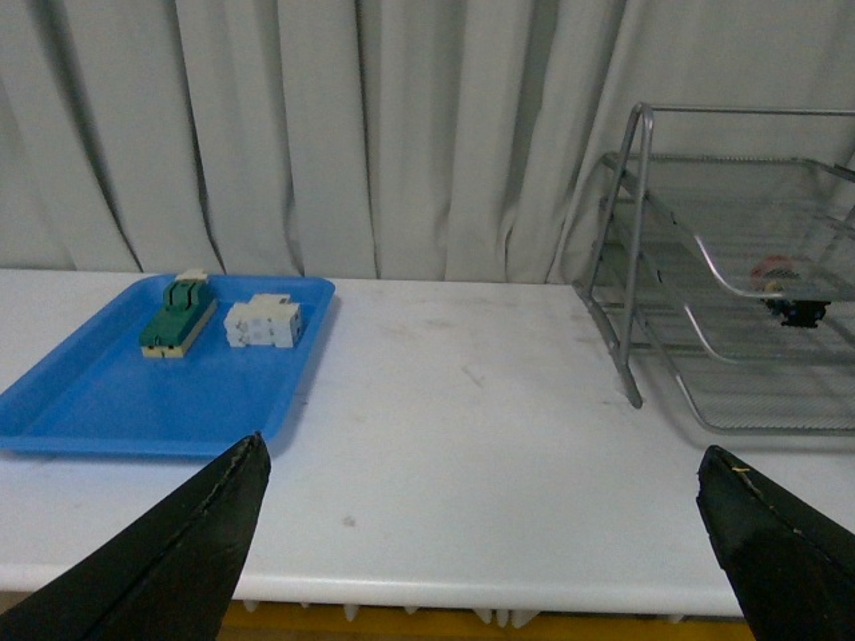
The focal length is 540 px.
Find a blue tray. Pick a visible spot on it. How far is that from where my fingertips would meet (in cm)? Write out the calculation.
Where the fingertips would meet: pixel (473, 440), depth ≈ 10.2 cm
Blue tray: pixel (94, 399), depth ≈ 52.6 cm
Forward = object depth - fingertip depth = 52.6 - 10.2 = 42.4 cm
Right of the fingertips ≈ -34.0 cm
Down from the fingertips ≈ 5.0 cm
Straight-line distance = sqrt(forward^2 + right^2 + down^2) = sqrt(42.4^2 + (-34.0)^2 + 5.0^2) = 54.6 cm
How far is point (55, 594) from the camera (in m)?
0.062
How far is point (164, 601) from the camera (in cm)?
6.9
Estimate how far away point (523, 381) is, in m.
0.563
